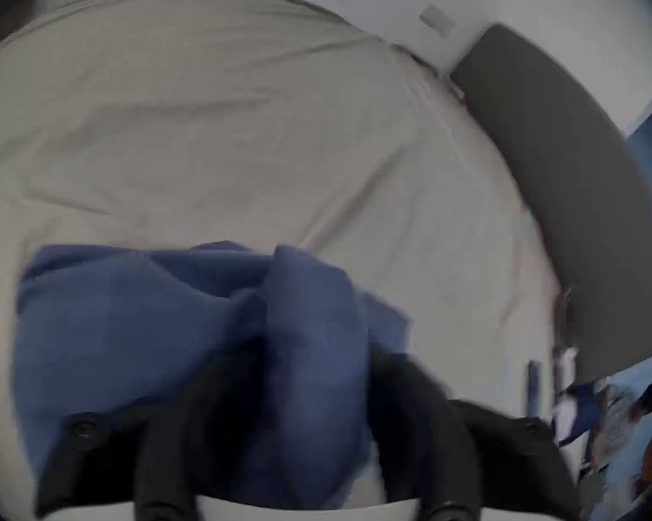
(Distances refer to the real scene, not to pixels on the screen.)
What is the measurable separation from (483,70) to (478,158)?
29.28 inches

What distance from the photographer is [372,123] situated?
284 millimetres

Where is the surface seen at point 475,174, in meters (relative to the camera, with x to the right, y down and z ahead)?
(0.324, -0.177, 0.426)

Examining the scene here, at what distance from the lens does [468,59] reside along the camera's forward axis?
771mm

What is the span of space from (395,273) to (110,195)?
22.3 centimetres

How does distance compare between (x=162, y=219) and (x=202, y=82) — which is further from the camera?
(x=202, y=82)

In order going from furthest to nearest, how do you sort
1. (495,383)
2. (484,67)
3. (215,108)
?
(484,67), (495,383), (215,108)

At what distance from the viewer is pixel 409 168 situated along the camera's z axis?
0.279 m

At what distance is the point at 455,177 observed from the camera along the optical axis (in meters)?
0.352

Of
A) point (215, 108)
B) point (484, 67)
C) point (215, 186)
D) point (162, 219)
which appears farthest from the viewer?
point (484, 67)

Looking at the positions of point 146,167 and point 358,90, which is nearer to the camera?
point 146,167

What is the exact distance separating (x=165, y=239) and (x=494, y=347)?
359 millimetres

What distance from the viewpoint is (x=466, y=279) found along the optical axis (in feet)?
0.838

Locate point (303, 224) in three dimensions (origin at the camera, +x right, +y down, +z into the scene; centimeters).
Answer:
(-1.6, -2.6, 17.1)

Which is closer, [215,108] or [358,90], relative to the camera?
[215,108]

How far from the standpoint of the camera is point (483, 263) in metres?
0.293

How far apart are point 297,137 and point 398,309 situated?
17.8cm

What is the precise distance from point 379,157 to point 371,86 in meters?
0.215

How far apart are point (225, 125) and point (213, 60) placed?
0.454 feet

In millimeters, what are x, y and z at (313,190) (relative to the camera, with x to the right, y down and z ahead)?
(-10, -57, 188)

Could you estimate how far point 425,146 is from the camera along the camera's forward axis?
0.340 m

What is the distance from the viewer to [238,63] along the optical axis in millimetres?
213

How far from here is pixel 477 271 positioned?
0.277 m
